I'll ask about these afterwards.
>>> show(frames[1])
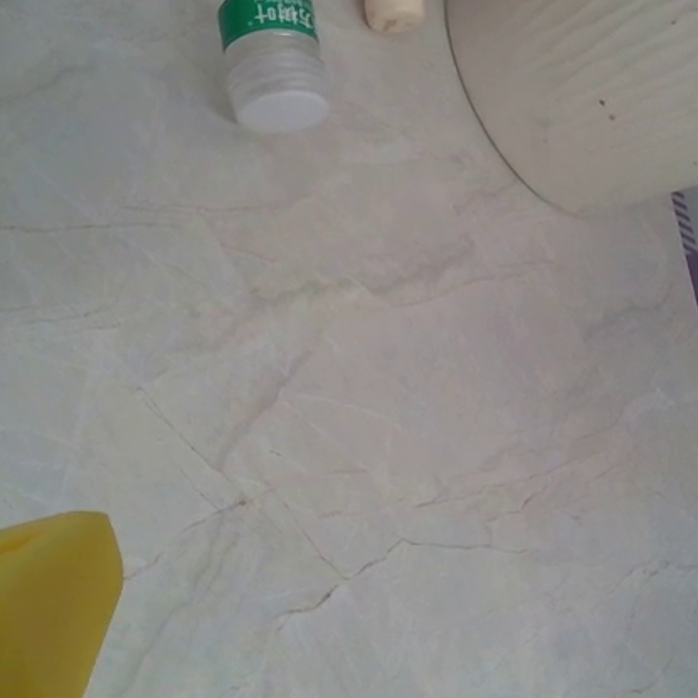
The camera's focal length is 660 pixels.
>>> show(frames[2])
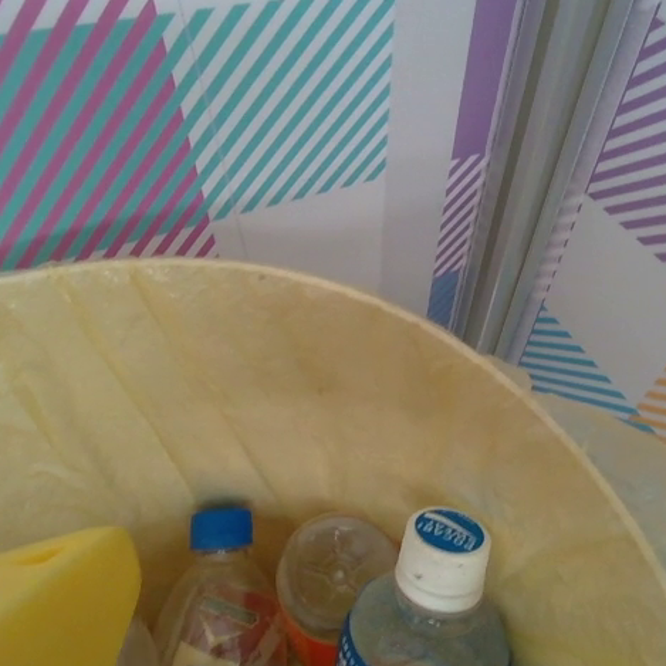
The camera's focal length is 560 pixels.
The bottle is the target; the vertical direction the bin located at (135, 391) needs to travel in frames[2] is down.
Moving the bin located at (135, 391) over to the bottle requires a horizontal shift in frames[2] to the right.
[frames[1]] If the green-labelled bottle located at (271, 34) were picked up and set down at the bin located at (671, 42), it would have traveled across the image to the right.
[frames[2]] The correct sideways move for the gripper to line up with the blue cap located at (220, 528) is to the left.
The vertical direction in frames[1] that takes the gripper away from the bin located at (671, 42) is down.
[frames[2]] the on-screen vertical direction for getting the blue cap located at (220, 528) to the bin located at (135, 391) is up
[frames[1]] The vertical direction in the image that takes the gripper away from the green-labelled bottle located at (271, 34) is down.
